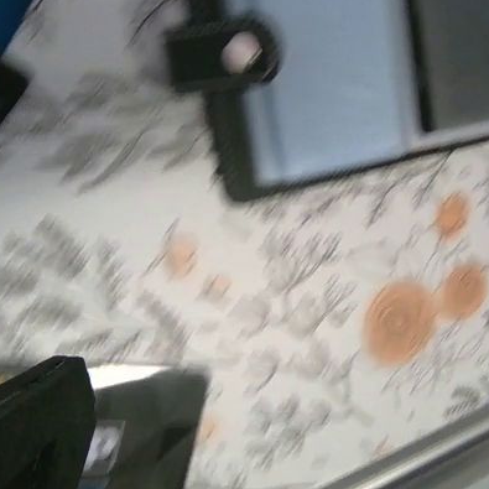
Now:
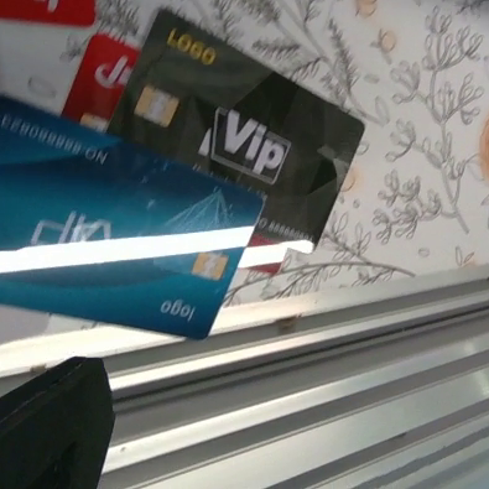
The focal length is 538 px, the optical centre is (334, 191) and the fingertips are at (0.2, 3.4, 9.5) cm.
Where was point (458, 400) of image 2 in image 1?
out of view
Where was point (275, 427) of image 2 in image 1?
out of view
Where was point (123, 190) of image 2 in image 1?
out of view
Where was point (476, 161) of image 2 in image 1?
[364, 353]
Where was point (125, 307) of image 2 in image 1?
out of view
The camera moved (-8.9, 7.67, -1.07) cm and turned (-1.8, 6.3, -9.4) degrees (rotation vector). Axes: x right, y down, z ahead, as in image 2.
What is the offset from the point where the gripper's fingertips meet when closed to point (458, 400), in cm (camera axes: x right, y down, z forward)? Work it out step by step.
In image 1: out of view, so can't triangulate
Depth ≈ 27.3 cm
Right of the camera = (x - centre x) · depth / focal length = (458 - 334) · 27.3 / 538 = 6.3 cm
Down from the camera = (y - centre y) · depth / focal length = (400 - 191) · 27.3 / 538 = 10.6 cm
Offset = (right, down, depth) - fingertips = (6.3, 10.6, 27.3) - (0.2, 3.4, 9.5) = (6.1, 7.2, 17.8) cm
Between the fingers? no
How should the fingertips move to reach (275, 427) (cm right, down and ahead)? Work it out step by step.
In image 1: out of view, so can't triangulate
Depth ≈ 20.8 cm
Right of the camera = (x - centre x) · depth / focal length = (275 - 334) · 20.8 / 538 = -2.3 cm
Down from the camera = (y - centre y) · depth / focal length = (427 - 191) · 20.8 / 538 = 9.1 cm
Offset = (right, down, depth) - fingertips = (-2.3, 9.1, 20.8) - (0.2, 3.4, 9.5) = (-2.5, 5.7, 11.3) cm
Between the fingers? no
